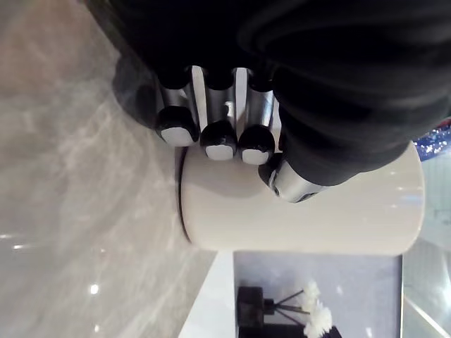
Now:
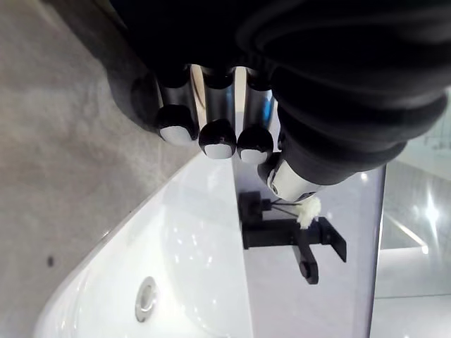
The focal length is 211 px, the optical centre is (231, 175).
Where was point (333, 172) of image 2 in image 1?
on the gripper
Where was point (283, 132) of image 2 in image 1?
on the gripper
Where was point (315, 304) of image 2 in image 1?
out of view
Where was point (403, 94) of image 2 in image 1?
on the gripper
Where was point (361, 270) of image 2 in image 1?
out of view
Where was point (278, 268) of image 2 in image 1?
out of view
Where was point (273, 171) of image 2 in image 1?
on the gripper
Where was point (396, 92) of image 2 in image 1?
on the gripper
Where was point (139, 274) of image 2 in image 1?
out of view
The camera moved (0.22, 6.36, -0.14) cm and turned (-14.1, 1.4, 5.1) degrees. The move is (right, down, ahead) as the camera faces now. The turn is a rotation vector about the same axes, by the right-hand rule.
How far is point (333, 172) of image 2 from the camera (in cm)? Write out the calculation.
Same point in image 1: it moves with the camera, so can't triangulate
Depth ≈ 7.2 cm
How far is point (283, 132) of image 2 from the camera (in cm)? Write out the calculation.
Same point in image 1: it moves with the camera, so can't triangulate
Depth ≈ 7.4 cm
